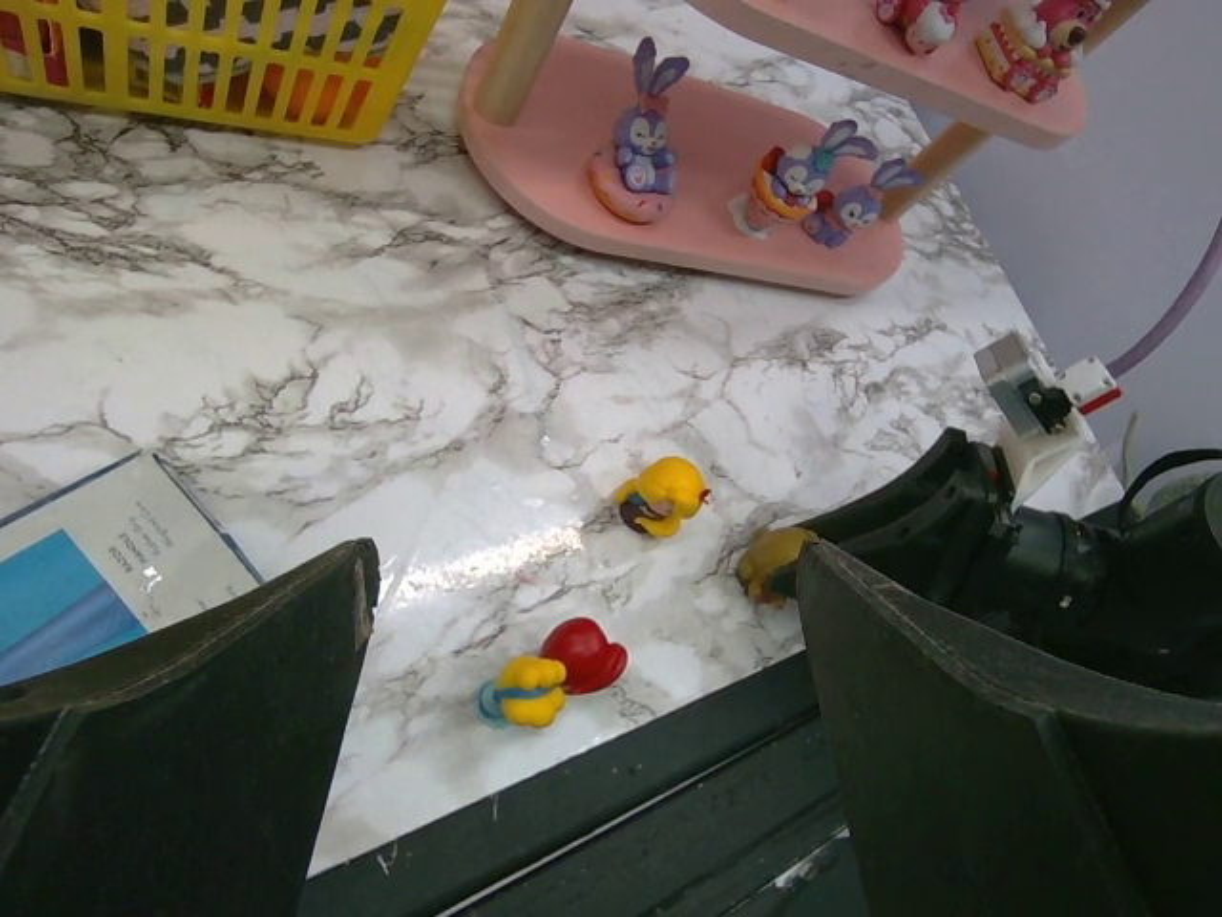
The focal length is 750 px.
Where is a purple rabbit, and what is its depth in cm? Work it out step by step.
Position in the image: (854, 209)
Opposite edges: (812, 240), (908, 168)
Apparent size = √((908 - 812)² + (240 - 168)²) = 120 px
Real size ≈ 8.5 cm
Distance = focal length · real size / apparent size = 750 · 8.5 / 120 = 53.1 cm
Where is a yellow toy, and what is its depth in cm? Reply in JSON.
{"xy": [669, 491], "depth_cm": 39.6}
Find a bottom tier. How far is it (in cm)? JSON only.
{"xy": [531, 161], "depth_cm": 47.1}
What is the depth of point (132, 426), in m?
0.331
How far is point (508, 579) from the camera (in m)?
0.388
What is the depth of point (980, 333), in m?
0.709
